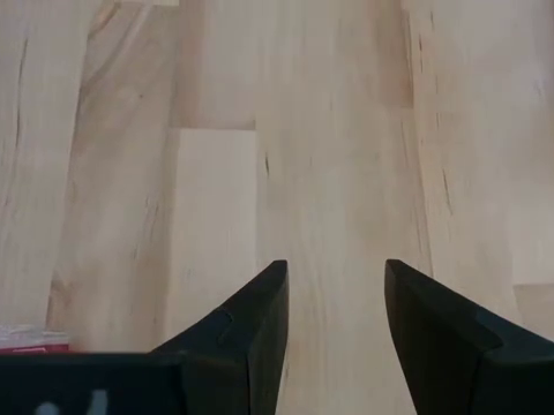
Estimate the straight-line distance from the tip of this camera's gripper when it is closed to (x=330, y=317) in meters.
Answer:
0.08

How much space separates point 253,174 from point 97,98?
9.1 centimetres

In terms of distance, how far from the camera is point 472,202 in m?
0.20

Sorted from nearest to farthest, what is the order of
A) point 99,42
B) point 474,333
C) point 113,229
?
point 474,333
point 113,229
point 99,42

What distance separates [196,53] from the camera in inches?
8.44

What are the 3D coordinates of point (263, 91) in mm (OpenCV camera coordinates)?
(-7, -65, 211)

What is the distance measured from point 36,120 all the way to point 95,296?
3.74 inches

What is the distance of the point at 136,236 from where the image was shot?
7.26 inches

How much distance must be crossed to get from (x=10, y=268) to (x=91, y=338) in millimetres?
49

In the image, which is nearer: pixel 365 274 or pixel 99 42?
pixel 365 274

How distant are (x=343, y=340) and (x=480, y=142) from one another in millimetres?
142

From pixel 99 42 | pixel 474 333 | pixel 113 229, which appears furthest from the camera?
pixel 99 42

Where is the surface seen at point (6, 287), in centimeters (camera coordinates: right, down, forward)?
(-11.9, 3.6, 17.4)

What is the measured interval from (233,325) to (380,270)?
0.14 metres

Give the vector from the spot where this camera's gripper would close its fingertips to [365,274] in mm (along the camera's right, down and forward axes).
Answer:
(26, 15, 80)

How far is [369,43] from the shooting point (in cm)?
22.7

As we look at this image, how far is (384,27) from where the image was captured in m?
0.23

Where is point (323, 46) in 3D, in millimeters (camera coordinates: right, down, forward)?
(29, -97, 223)

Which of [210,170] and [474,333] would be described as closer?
[474,333]

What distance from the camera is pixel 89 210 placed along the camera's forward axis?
18.6cm

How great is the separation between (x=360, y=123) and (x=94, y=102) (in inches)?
5.64

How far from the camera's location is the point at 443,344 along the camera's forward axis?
2.66 inches

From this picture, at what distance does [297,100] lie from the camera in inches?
8.33

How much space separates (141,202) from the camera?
0.19 meters

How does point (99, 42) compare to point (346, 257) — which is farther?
point (99, 42)

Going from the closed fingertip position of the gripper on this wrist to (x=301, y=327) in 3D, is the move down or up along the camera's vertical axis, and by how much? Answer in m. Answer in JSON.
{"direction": "down", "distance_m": 0.039}

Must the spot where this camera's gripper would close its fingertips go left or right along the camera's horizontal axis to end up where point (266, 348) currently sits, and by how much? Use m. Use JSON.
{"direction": "left", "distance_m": 0.021}
